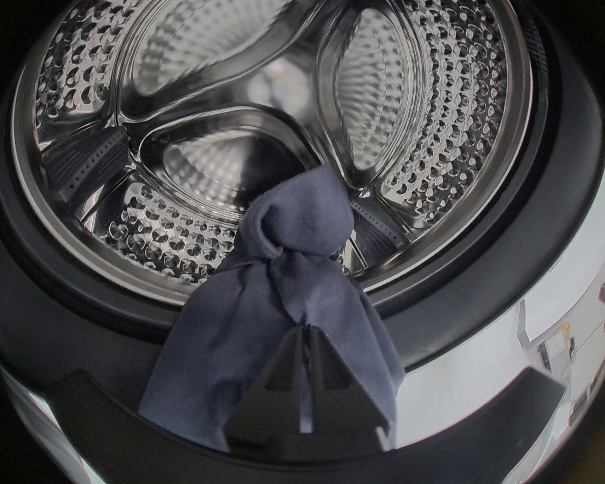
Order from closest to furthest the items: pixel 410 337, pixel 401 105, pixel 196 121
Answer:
1. pixel 410 337
2. pixel 196 121
3. pixel 401 105

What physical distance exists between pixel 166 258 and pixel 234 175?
17.5 centimetres

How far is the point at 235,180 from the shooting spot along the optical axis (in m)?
0.274

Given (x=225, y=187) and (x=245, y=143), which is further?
(x=225, y=187)

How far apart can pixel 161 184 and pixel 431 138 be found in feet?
1.505

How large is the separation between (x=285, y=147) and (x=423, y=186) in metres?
0.227

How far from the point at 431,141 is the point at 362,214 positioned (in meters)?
0.174

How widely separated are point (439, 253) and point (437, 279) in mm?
25

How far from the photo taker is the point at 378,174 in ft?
0.974

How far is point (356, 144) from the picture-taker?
10.02 inches

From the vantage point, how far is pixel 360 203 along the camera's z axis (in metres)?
0.276

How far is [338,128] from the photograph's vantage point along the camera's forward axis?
216 mm

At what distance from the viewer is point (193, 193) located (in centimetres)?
26.1

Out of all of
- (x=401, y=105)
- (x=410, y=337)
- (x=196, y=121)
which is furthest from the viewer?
(x=401, y=105)

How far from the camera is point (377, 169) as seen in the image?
0.293m

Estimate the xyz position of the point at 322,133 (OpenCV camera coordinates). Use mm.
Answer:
(31, -162, 217)

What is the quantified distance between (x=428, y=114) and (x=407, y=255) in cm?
25.0

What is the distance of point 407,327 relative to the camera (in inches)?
4.32

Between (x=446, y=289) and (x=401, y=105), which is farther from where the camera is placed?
(x=401, y=105)

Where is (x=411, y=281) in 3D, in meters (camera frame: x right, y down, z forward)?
(0.103, 0.038, 0.133)

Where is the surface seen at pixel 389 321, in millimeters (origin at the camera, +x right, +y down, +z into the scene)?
(74, 68, 120)

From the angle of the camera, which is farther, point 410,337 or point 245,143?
point 245,143

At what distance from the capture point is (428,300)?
0.379ft
